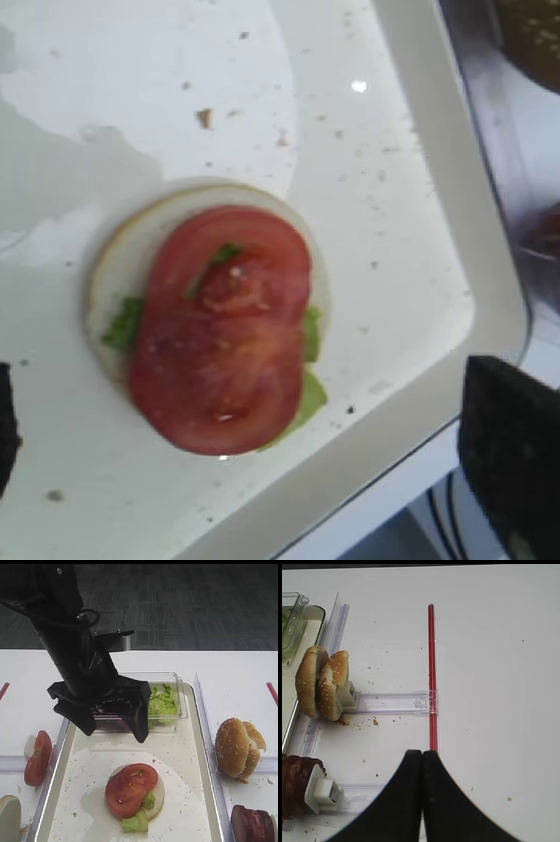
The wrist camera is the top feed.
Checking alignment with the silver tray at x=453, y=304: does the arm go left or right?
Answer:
Right.
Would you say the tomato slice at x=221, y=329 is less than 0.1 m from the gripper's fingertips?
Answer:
Yes.
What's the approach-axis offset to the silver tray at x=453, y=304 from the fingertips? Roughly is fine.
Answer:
15 cm.
